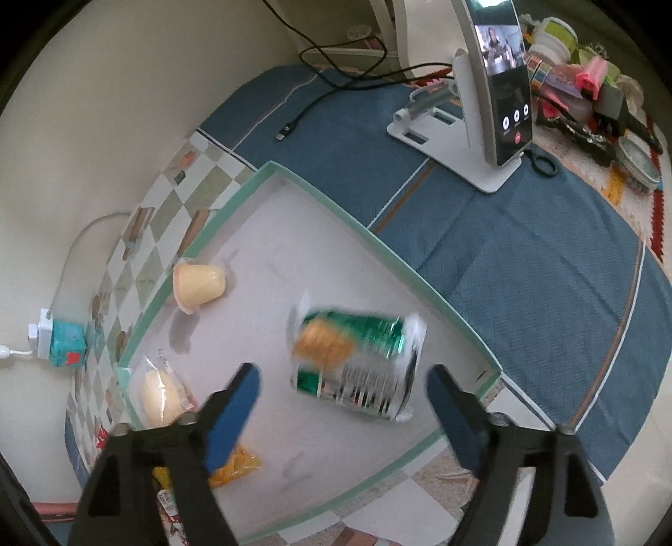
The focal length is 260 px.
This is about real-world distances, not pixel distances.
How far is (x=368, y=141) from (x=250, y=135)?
0.528 feet

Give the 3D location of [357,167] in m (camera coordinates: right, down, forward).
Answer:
(0.014, -0.109, 0.200)

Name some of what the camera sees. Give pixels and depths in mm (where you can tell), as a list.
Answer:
- jelly cup (199, 286): 188 mm
- green foil snack packet (357, 360)
- clear-wrapped pale bun (157, 392)
- yellow bread packet (235, 464): 146 mm
- white stand (473, 153): 168 mm

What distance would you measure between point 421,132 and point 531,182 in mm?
104

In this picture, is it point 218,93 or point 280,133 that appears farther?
point 218,93

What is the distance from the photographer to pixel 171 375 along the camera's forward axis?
0.631 feet

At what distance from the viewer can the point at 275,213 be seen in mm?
211

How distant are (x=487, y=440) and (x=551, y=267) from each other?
14.2 centimetres

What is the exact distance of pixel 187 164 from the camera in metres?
0.295

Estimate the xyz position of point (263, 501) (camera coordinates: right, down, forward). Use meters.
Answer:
(-0.064, 0.170, 0.157)

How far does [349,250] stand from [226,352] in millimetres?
129

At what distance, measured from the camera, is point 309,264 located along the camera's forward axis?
0.620 ft

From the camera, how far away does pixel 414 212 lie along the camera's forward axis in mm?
176

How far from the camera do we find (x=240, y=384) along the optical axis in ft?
0.291

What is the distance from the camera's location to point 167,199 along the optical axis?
291 millimetres

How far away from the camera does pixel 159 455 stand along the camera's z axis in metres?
0.051

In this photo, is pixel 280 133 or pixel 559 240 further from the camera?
pixel 280 133

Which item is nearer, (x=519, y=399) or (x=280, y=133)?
(x=519, y=399)
